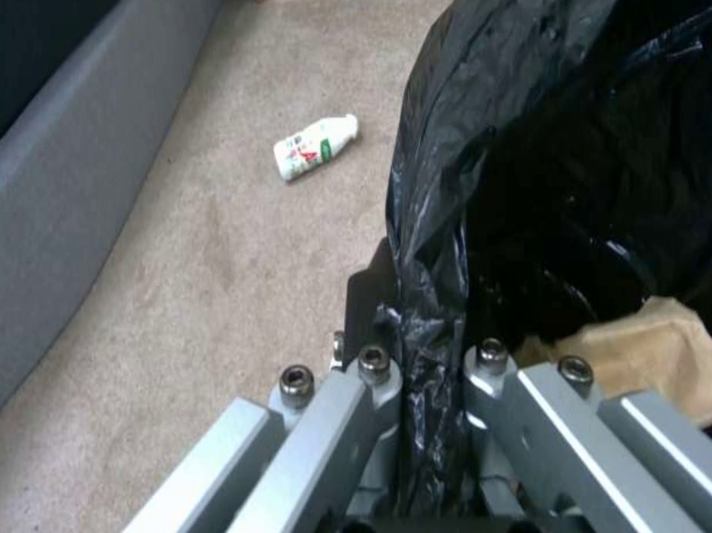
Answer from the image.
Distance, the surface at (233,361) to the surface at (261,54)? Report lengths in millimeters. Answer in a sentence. A string stretched from the surface at (233,361) to the surface at (261,54) would measure 572 mm.
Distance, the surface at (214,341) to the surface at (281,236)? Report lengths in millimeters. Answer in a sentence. A string stretched from the surface at (214,341) to the surface at (281,236) would measure 157 mm.
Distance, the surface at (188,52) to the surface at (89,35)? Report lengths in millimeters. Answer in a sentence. A string stretched from the surface at (188,52) to the surface at (89,35) would measure 262 mm.
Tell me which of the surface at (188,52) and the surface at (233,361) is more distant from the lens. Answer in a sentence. Between the surface at (233,361) and the surface at (188,52), the one that lies farther from the camera is the surface at (188,52).
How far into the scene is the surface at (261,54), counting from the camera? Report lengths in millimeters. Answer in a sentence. The camera depth at the surface at (261,54) is 855 mm.
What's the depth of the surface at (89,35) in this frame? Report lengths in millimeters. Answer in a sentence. The surface at (89,35) has a depth from the camera of 578 mm.
